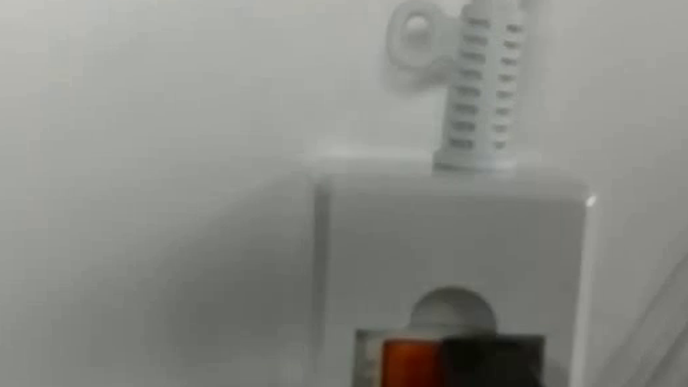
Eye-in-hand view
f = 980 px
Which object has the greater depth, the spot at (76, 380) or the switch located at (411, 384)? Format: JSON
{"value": "spot at (76, 380)"}

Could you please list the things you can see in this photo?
There is a white box with an orange and dark part at the bottom, a ribbed white piece with a ring on top of it, and a pale surface behind.

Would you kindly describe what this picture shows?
It is a slightly blurry close-up of a white box-like object with a slotted, ribbed stem and a small loop at the top, set against a plain pale background.

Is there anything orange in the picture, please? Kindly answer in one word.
Yes

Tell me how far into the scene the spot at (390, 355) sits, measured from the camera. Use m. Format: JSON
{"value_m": 0.174}

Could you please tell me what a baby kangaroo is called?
A joey

